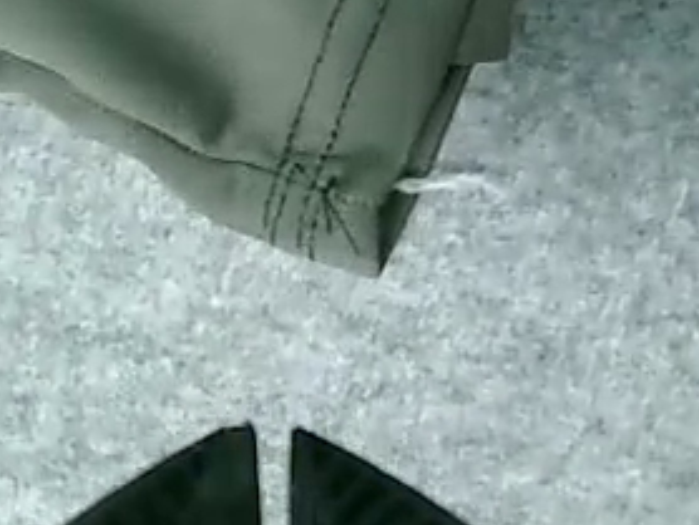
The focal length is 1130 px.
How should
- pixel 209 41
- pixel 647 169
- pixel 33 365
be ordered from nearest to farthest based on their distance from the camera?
pixel 209 41, pixel 647 169, pixel 33 365

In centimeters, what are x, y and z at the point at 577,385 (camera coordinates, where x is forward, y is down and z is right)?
(20.1, 2.2, 4.0)

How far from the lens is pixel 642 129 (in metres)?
0.187

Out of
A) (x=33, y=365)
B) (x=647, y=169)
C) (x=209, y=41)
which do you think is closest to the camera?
(x=209, y=41)

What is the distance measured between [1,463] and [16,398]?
0.015m

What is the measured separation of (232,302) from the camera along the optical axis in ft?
0.667

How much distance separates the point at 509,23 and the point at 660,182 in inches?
1.62

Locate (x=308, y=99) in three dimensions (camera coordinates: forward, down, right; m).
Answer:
(0.174, -0.025, -0.006)

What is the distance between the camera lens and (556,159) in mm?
189

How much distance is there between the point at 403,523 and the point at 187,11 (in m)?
0.084

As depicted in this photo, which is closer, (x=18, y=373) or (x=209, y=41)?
(x=209, y=41)

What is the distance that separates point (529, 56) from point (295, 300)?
5.8cm

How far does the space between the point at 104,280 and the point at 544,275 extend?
78mm

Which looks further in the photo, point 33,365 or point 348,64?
point 33,365

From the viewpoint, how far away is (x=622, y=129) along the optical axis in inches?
7.35

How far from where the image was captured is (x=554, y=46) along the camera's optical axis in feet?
0.602

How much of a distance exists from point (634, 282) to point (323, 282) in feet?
0.176

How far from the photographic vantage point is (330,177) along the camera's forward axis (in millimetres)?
177

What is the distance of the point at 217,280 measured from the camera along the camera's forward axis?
202 millimetres

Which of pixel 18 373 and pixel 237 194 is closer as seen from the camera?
pixel 237 194

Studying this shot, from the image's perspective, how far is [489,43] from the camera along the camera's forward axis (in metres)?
0.169

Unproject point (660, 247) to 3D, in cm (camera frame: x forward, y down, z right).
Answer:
(19.2, -0.3, 5.2)

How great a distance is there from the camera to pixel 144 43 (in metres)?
0.165
